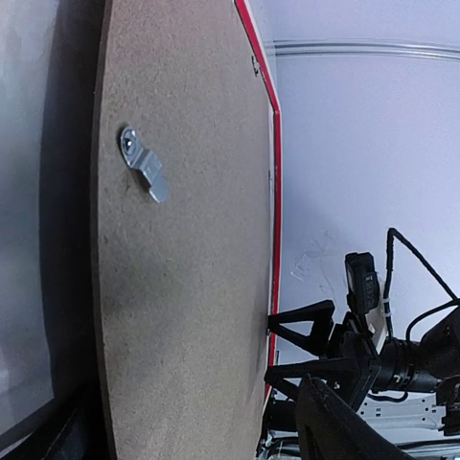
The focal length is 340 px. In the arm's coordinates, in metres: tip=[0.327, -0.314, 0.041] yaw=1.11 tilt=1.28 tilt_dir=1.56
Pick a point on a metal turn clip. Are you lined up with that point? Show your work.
Metal turn clip: pixel (144, 171)
Where the gripper would land if lowered straight down: (140, 388)
Error right in the image ≈ 0.006 m
Error up in the image ≈ 0.070 m
Image right, in the arm's axes = (cos(yaw), sin(yaw)) = (cos(1.11), sin(1.11)) = (0.445, 0.896)
Image up, in the arm's axes = (-sin(yaw), cos(yaw)) = (-0.896, 0.445)
Move = error right × image right + error up × image up = 0.006 × (0.445, 0.896) + 0.070 × (-0.896, 0.445) = (-0.060, 0.037) m
New position = tip + move = (0.327, -0.314) + (-0.060, 0.037) = (0.267, -0.277) m
Distance to move = √((-0.060)² + 0.037²) = 0.070 m
Lined up (within 0.02 m)? 0.070 ≥ 0.02, so no
